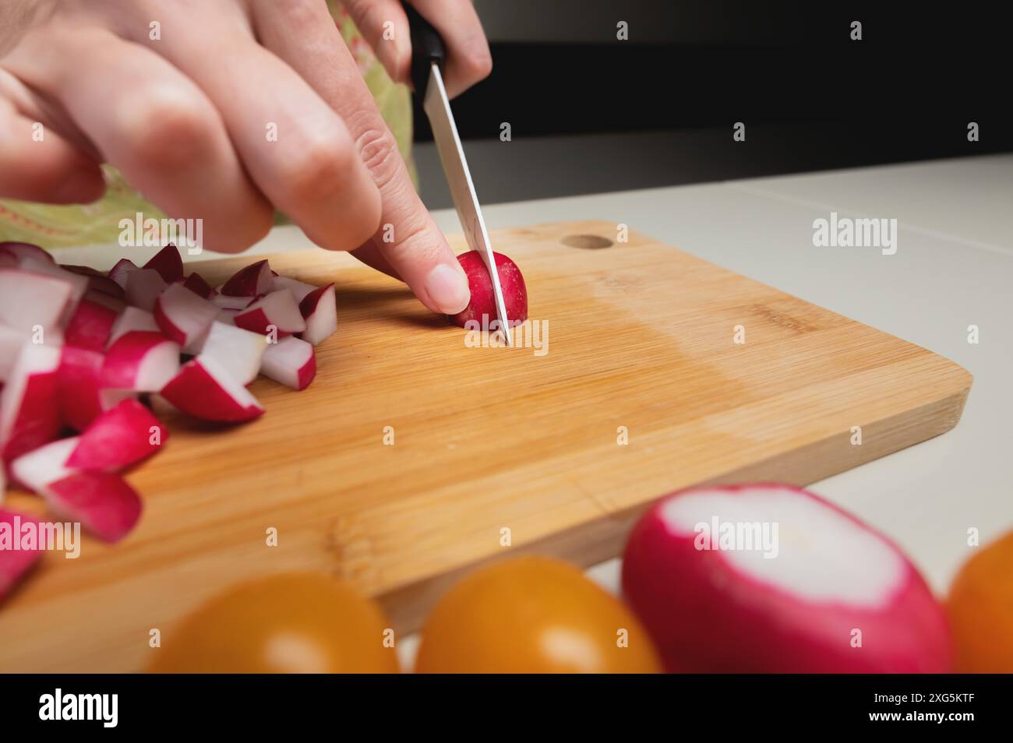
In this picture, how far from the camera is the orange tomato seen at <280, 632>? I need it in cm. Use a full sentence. The z-distance from the camera to the orange tomato seen at <280, 632> is 11.1 cm.
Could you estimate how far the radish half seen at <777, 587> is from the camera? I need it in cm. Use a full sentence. In camera coordinates, the radish half seen at <777, 587> has a depth of 12.3 cm.
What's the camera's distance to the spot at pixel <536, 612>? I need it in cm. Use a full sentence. From the viewpoint of this photo, the spot at pixel <536, 612> is 11.5 cm away.
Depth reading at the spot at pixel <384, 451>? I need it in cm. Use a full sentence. From the lens, the spot at pixel <384, 451> is about 16.8 cm away.
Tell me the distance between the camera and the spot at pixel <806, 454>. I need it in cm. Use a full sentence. The depth of the spot at pixel <806, 454> is 17.3 cm.
